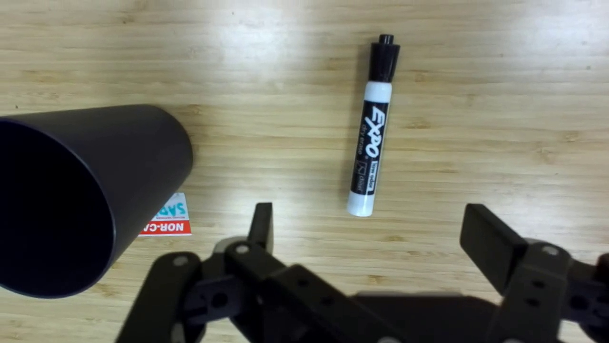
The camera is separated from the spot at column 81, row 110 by 8 in.
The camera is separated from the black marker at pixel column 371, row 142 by 9 in.
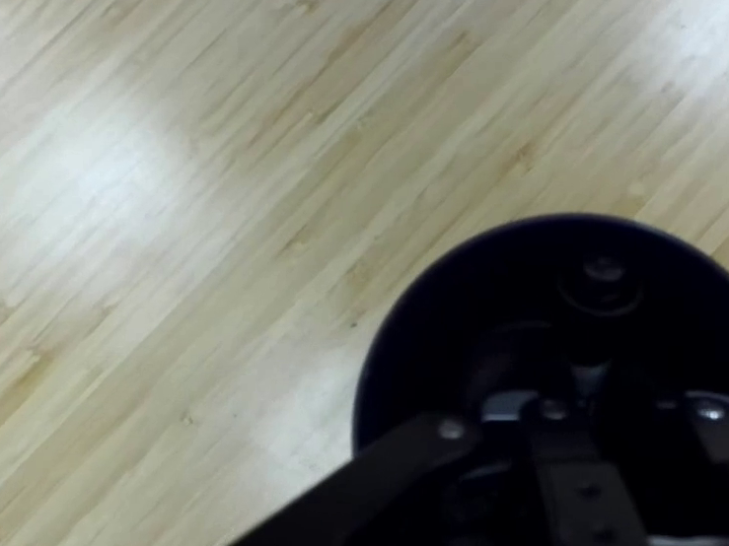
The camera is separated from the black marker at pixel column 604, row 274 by 6 in.
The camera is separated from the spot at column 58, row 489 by 11 in.
